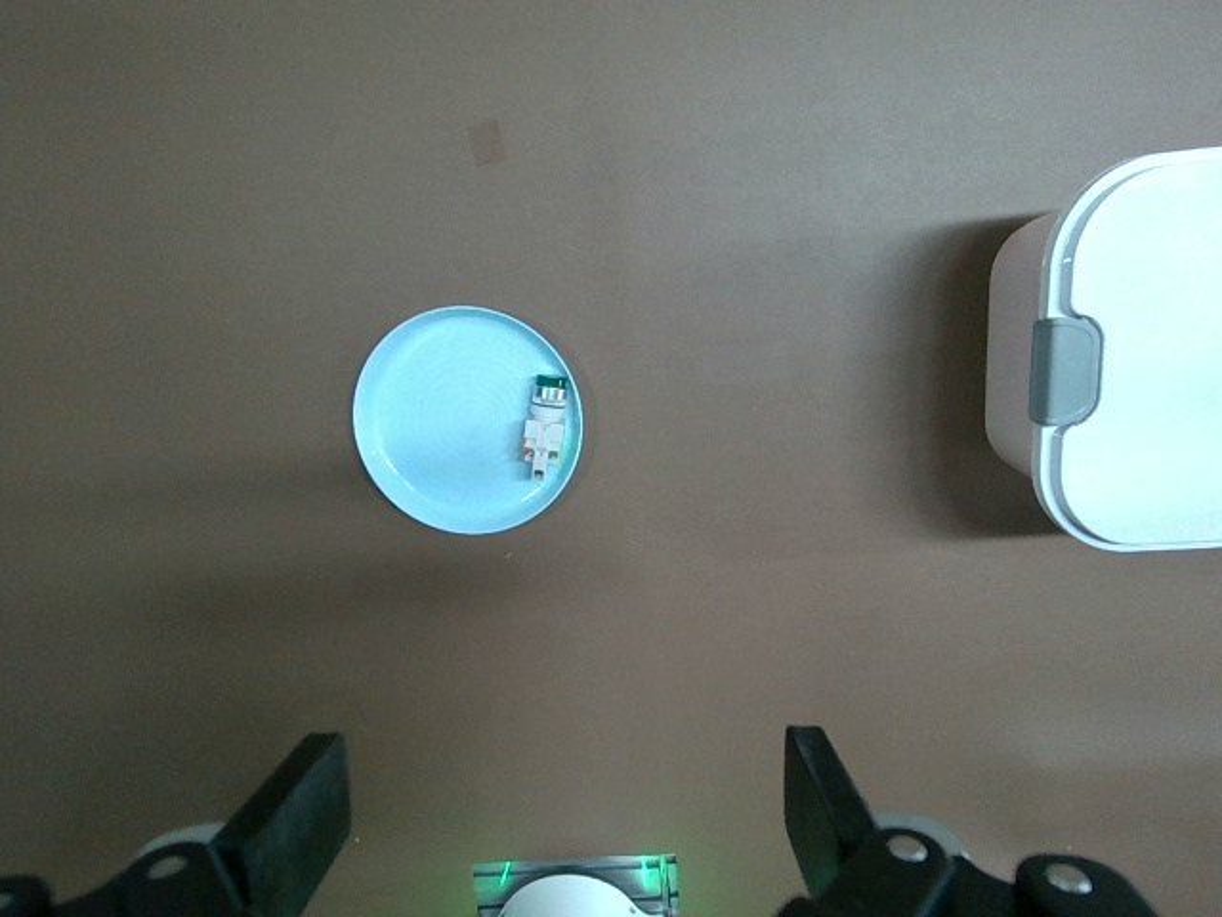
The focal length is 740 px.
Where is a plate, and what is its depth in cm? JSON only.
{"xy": [447, 381], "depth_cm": 59.9}
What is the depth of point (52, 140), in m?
0.57
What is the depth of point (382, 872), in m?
0.71
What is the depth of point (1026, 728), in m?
0.66
